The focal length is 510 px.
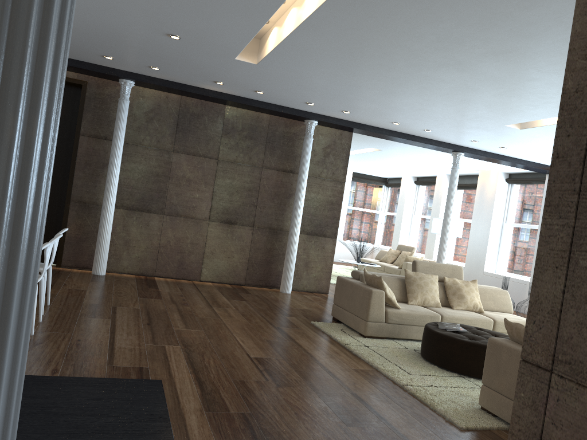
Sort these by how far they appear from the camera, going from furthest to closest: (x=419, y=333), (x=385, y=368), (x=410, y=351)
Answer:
1. (x=419, y=333)
2. (x=410, y=351)
3. (x=385, y=368)

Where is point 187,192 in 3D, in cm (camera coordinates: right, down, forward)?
(-169, -44, 813)

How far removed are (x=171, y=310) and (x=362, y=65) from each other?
3.48 m

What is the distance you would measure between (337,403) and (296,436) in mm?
734

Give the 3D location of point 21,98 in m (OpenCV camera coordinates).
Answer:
(-0.23, -0.10, 0.42)

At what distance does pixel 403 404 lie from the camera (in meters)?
3.88

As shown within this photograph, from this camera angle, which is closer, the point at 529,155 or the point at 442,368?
the point at 442,368

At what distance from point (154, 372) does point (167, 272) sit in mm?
4457

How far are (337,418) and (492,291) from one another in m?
4.53

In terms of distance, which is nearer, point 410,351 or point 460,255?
point 410,351

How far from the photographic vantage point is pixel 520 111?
20.7 feet

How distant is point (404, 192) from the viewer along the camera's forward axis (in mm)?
15481

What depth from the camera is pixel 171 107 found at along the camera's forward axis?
7.98 meters

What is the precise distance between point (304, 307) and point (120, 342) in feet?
11.2

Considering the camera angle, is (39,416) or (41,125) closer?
(41,125)

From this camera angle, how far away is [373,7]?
3.96 metres

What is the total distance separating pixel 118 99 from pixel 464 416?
625 cm

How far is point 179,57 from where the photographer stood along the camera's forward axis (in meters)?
6.18

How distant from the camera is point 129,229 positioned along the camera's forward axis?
7.88 m

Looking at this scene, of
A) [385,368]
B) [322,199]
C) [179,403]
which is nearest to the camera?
[179,403]

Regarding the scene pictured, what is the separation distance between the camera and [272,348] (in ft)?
16.0

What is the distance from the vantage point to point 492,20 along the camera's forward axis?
387 cm

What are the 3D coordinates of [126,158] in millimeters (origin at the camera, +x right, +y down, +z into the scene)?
(-2557, -937, 7805)
